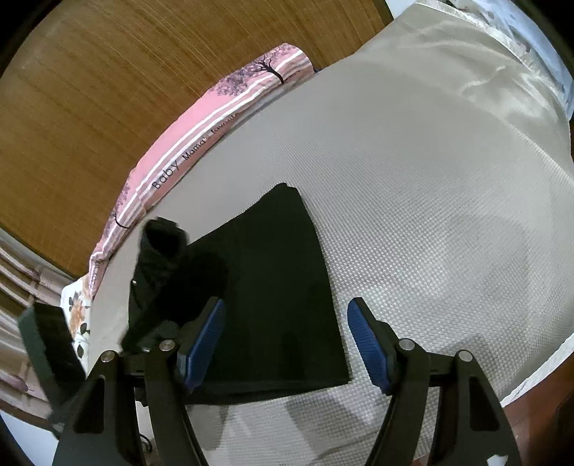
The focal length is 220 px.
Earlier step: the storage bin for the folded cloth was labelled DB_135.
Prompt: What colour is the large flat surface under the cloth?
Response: The large flat surface is light grey.

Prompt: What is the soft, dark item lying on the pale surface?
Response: A piece of fabric, likely clothing

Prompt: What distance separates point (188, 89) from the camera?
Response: I'd say 47.1 centimetres.

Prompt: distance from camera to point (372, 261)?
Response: Point (372, 261) sits about 17.7 centimetres away.

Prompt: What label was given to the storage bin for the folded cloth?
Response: DB_135

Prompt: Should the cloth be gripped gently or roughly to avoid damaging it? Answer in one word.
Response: Gently

